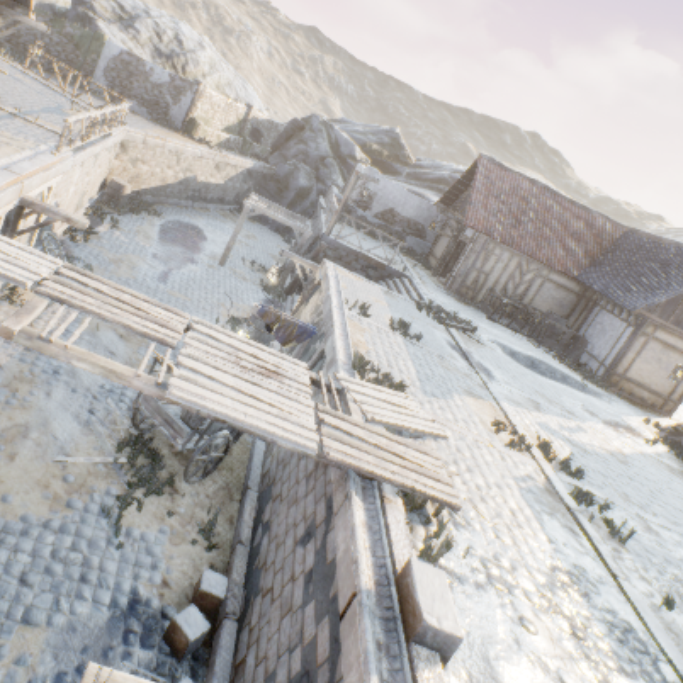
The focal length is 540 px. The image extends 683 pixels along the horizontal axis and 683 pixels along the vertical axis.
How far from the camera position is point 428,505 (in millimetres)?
7808

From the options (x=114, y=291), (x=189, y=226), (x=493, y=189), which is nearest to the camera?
(x=114, y=291)

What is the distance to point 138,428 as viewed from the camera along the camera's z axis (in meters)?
11.1

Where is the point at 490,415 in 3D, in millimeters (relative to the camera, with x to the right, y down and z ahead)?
(3128, 1480, 12371)

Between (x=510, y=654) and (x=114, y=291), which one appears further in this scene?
(x=114, y=291)

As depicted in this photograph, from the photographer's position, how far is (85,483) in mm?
9420

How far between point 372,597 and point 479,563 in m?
2.06

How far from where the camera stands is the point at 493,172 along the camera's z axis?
81.3 feet

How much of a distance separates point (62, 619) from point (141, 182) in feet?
72.5

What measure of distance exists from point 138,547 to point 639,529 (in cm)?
875

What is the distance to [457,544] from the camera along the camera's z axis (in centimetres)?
735

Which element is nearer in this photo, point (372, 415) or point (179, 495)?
point (372, 415)

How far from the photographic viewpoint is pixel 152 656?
25.1 ft

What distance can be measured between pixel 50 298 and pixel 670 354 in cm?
2141

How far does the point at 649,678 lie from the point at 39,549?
7.87 meters

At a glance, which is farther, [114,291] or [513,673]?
[114,291]

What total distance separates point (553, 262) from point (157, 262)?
1660 cm

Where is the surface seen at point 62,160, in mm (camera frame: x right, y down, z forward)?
(-7556, -4891, 13517)

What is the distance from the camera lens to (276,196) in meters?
35.3

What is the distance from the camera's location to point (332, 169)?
36542mm

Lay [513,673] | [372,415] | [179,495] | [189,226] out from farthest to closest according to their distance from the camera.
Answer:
[189,226], [179,495], [372,415], [513,673]

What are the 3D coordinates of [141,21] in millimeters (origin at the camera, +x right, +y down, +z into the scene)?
(-14162, -22769, 34745)

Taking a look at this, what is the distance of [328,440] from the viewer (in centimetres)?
735
